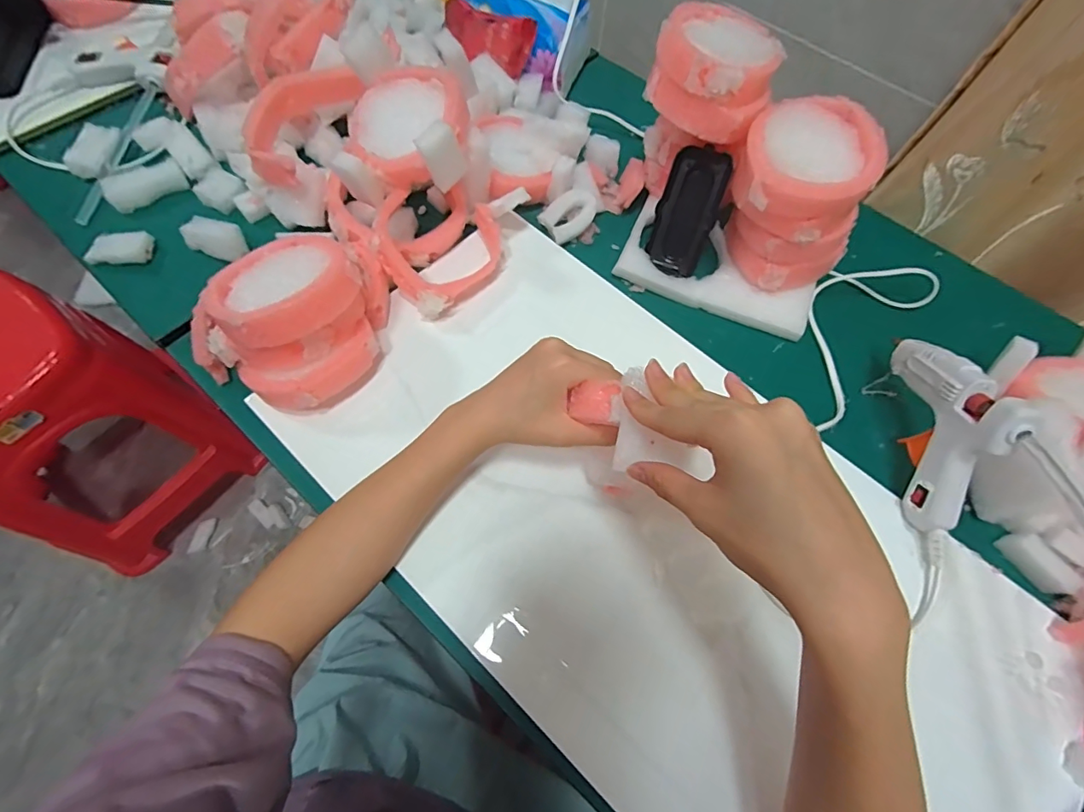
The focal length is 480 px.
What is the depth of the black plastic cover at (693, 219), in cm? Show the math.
Edges: (712, 146), (664, 272)
True size ≈ 12.5 cm
Size in pixels = √((712 - 664)² + (272 - 146)²) = 135 px
Distance = focal length · true size / size in pixels = 480 · 12.5 / 135 = 44.4 cm
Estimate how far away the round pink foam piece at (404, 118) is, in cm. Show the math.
Edges: (454, 76), (370, 168)
True size ≈ 10.4 cm
Size in pixels = √((454 - 370)² + (168 - 76)²) = 125 px
Distance = focal length · true size / size in pixels = 480 · 10.4 / 125 = 39.9 cm
